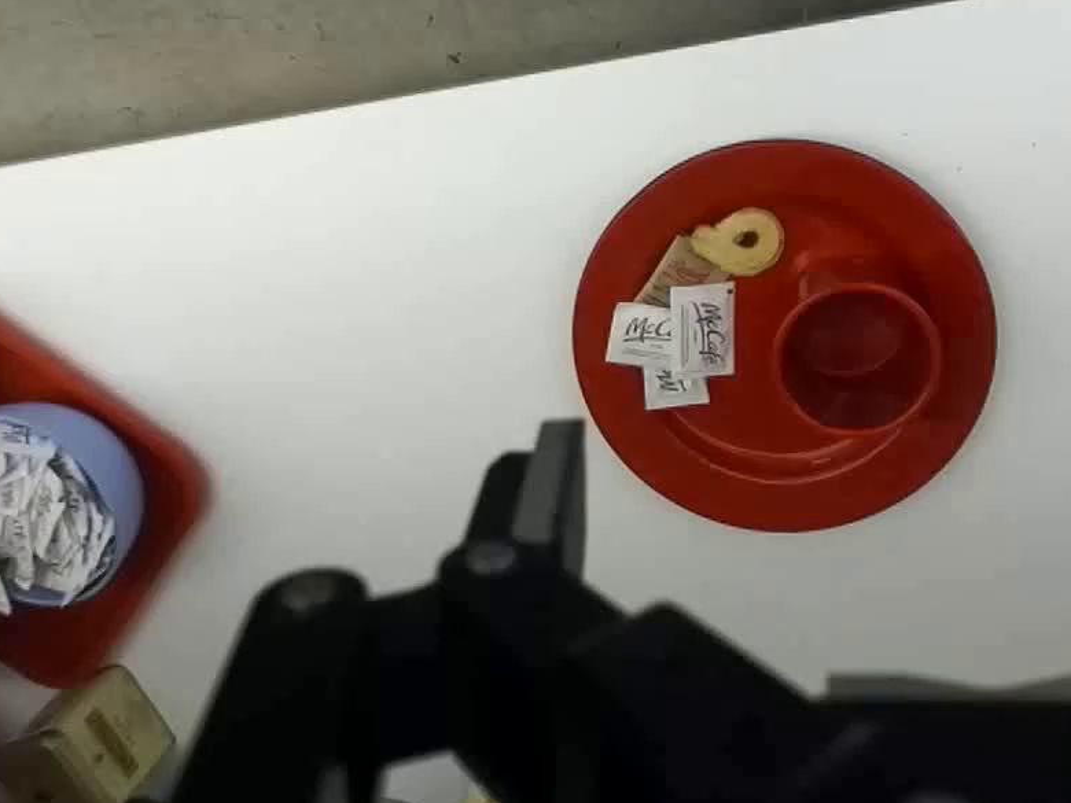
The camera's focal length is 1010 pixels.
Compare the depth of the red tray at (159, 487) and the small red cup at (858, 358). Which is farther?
The red tray
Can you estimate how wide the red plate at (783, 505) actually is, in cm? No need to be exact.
~26cm
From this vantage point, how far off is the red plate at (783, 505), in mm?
~668mm
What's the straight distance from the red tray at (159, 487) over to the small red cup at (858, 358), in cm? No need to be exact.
~51cm
